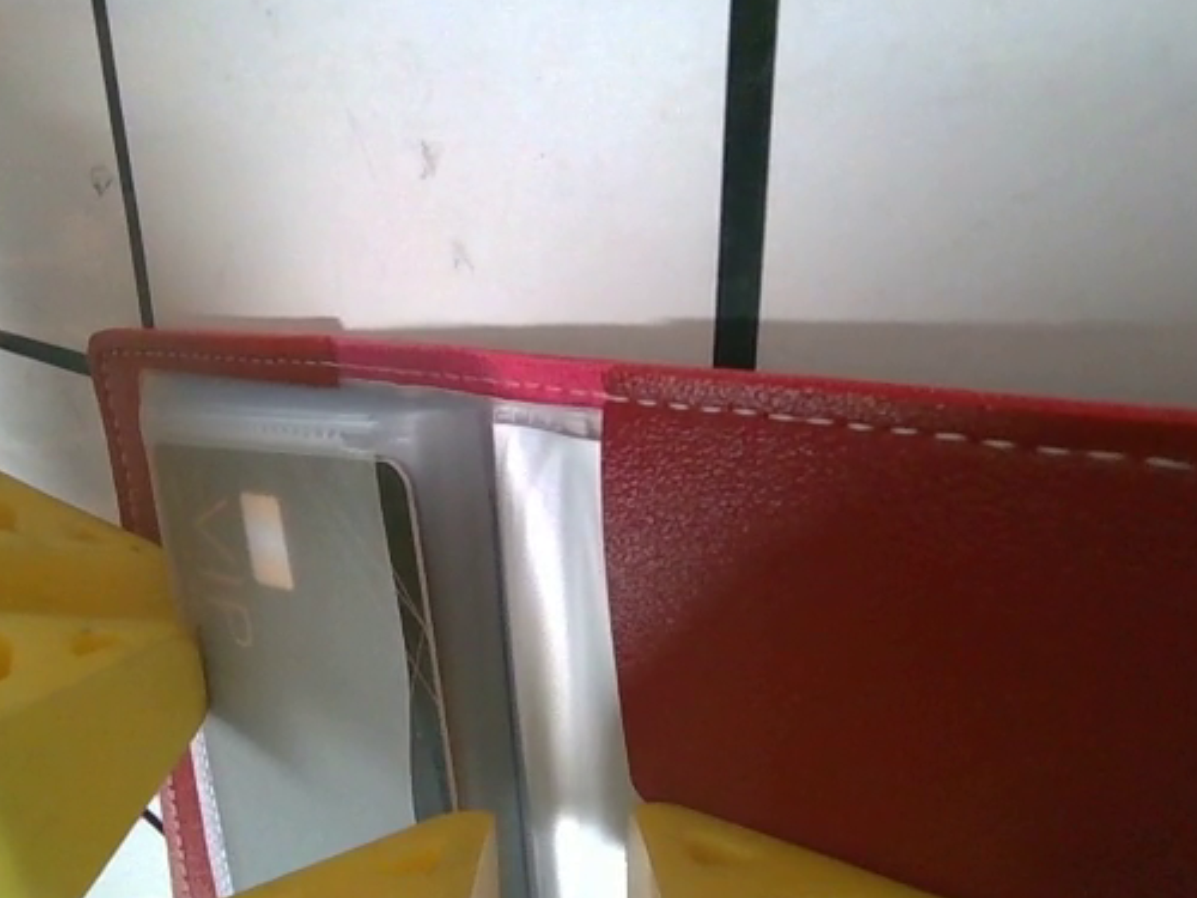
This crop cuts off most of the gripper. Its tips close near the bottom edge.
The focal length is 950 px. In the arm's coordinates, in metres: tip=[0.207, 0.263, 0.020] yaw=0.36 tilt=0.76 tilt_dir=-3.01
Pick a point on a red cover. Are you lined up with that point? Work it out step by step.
Red cover: pixel (963, 642)
Going straight down, the gripper lands at: (589, 836)
Gap right in the image ≈ 0.034 m
Gap up in the image ≈ 0.032 m
Image right, in the arm's axes = (cos(yaw), sin(yaw)) = (cos(0.36), sin(0.36)) = (0.936, 0.352)
Image up, in the arm's axes = (-sin(yaw), cos(yaw)) = (-0.352, 0.936)
Move = gap right · image right + gap up · image up = 0.034 · (0.936, 0.352) + 0.032 · (-0.352, 0.936) = (0.021, 0.042) m
Goal = tip + move = (0.207, 0.263) + (0.021, 0.042) = (0.228, 0.305) m
Length of the move = √(0.021² + 0.042²) = 0.047 m
Lined up (within 0.02 m)? 0.047 ≥ 0.02, so no
